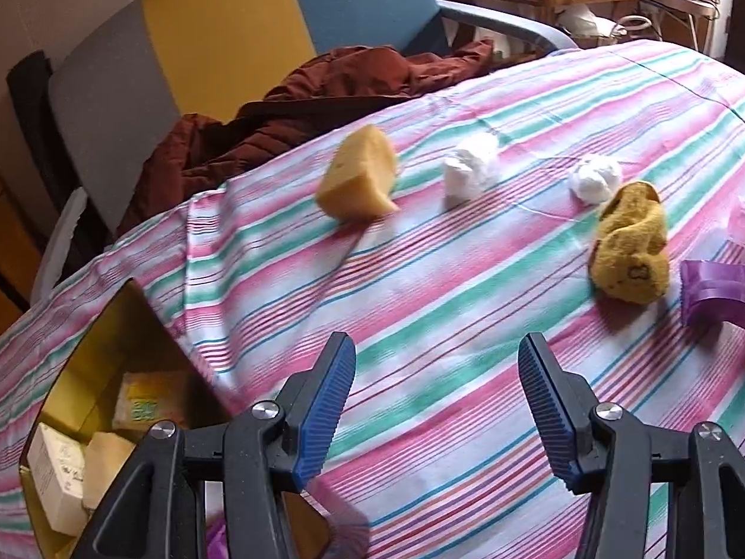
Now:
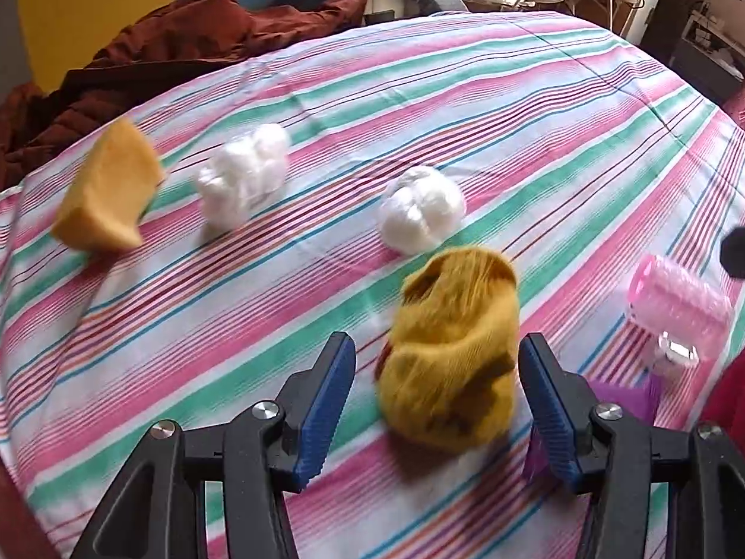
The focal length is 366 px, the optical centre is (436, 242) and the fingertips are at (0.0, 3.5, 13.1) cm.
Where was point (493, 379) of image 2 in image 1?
[659, 245]
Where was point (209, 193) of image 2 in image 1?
[454, 174]
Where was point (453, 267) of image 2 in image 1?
[630, 191]
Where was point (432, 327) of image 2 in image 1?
[624, 220]
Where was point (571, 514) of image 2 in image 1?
[714, 355]
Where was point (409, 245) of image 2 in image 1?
[596, 195]
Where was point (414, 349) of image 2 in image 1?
[617, 230]
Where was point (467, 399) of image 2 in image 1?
[649, 255]
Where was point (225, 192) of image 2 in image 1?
[467, 172]
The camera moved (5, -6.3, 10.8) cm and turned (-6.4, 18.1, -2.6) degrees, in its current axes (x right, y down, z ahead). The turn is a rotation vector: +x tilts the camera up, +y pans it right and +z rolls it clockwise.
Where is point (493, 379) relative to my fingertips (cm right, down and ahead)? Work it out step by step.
Same point in image 1: (659, 245)
Lens distortion: noticeable, but triangulation still works here
Corrected for the turn = (659, 245) rotated by (6.4, -18.1, 2.6) degrees = (523, 212)
Disparity in y = 212 − 379 = -167 px
Pixels from centre = 212 − 242 = -30 px
Depth = (focal length × move down − pixels from centre × move ahead) ÷ disparity = (366 × (-6.3) − (-30) × 10.8) ÷ (-167) = (-2305.8 − (-324)) ÷ (-167) = -1981.8 ÷ (-167) = 11.9 cm
Right of the camera ≈ 2.0 cm
Down from the camera ≈ 4.7 cm
From the fingertips = (right, down, depth) − fingertips = (2.0, 4.7, 11.9) − (0.0, 3.5, 13.1) = (2.0, 1.2, -1.2) cm
If I closed now, would that point be between the fingertips? yes
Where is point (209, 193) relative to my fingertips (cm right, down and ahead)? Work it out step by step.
Same point in image 1: (454, 174)
Lens distortion: too large to triangulate
Estimated depth ≈ 16.9 cm
Right of the camera ≈ -12.2 cm
Down from the camera ≈ -2.6 cm
From the fingertips = (right, down, depth) − fingertips = (-12.2, -2.6, 16.9) − (0.0, 3.5, 13.1) = (-12.2, -6.1, 3.8) cm
If I closed now, would that point be between the fingertips? no
